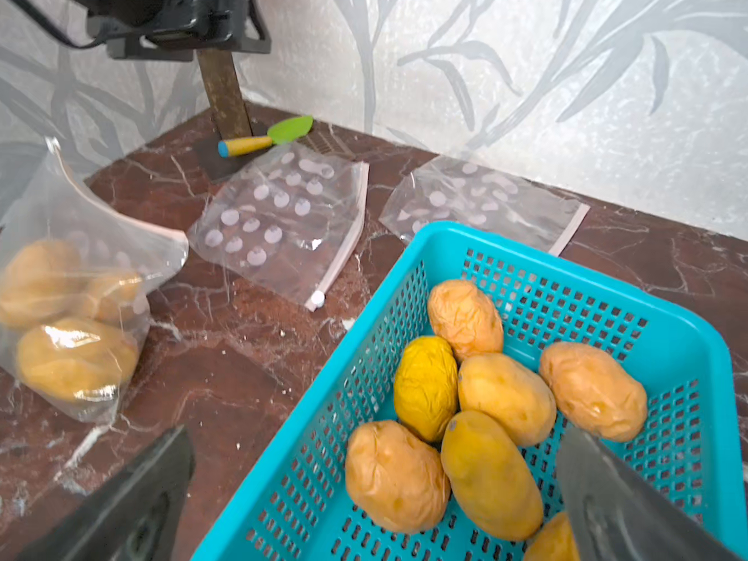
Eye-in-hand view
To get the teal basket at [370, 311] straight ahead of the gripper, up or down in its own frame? down
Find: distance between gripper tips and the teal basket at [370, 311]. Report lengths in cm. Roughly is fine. about 22 cm
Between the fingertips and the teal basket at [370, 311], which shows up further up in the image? the teal basket at [370, 311]
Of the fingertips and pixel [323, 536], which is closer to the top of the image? the fingertips
